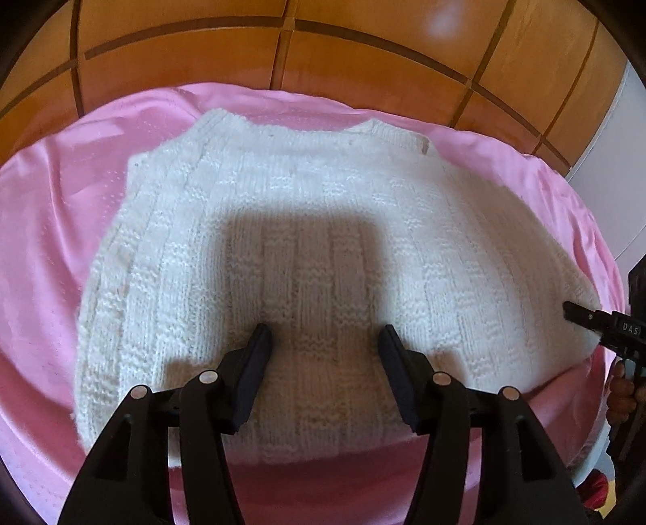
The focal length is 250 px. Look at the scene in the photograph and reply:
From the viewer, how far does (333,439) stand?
0.09 m

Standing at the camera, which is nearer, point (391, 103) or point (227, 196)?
point (227, 196)

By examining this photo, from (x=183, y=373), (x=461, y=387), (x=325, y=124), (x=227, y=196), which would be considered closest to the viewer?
(x=461, y=387)

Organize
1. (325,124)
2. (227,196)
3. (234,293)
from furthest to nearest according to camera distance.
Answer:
(325,124) > (227,196) > (234,293)

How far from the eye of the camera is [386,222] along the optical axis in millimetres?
149

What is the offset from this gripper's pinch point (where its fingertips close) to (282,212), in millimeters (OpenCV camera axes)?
(-22, -69, 9)

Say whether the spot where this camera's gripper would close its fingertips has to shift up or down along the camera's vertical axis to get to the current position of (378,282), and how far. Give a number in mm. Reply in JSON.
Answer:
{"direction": "up", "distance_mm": 29}

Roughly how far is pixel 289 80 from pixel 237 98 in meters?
0.10

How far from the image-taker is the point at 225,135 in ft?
0.56

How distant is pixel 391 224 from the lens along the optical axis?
14.9 centimetres

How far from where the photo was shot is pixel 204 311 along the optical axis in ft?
0.35

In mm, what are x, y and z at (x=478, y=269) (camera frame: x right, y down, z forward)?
(105, -1, 142)

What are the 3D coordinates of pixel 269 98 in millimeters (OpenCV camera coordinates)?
(-75, -256, 297)

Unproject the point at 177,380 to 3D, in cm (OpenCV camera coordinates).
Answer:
(-6.3, 4.7, 8.8)

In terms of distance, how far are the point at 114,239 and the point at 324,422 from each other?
145 mm

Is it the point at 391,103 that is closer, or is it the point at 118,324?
the point at 118,324

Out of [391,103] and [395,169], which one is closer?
[395,169]

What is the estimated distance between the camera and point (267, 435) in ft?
0.28

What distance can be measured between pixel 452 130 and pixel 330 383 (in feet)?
1.61

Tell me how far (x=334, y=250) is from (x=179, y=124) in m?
0.25

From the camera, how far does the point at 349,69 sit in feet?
1.01

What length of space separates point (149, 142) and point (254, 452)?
0.28 metres

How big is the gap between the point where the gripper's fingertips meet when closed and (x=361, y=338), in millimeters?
25

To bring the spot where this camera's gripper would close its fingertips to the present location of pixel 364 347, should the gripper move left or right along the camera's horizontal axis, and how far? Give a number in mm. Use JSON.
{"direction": "right", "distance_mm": 21}

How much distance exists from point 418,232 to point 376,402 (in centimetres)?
10.5

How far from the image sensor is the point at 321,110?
0.31 m

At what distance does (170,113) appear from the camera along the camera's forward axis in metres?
0.22
